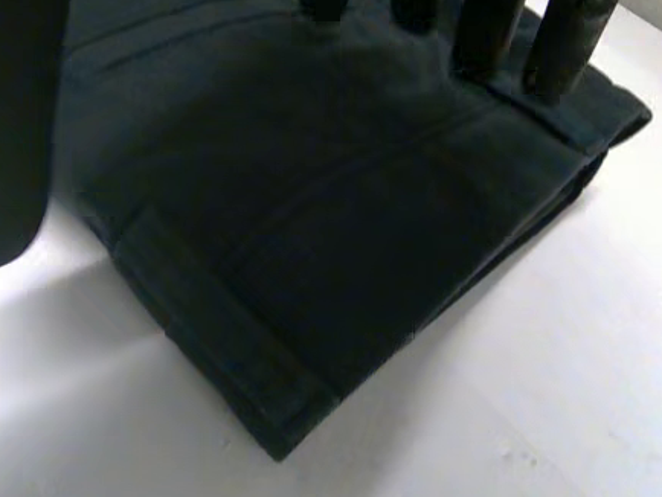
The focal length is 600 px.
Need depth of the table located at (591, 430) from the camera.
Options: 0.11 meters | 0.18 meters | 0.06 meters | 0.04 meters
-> 0.18 meters
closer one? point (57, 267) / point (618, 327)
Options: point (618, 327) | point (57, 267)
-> point (57, 267)
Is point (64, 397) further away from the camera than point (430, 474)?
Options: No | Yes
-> No
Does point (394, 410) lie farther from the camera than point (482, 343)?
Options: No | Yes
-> No
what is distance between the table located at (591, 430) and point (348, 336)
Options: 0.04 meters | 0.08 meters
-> 0.08 meters
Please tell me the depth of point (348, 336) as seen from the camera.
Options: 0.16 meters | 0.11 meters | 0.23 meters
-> 0.16 meters
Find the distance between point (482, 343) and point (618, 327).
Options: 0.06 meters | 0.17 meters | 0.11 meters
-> 0.06 meters
